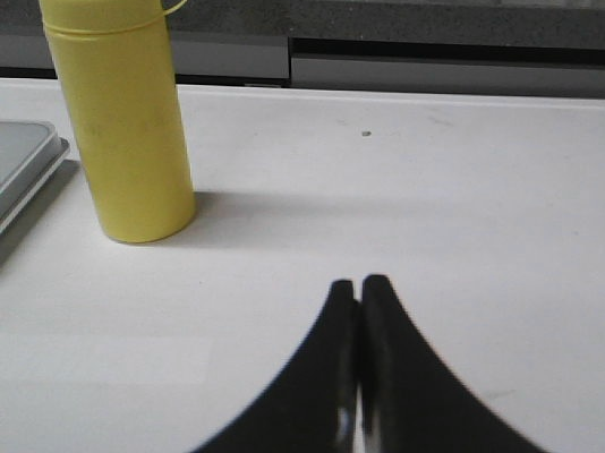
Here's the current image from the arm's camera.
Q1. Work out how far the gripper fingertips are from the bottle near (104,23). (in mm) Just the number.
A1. 240

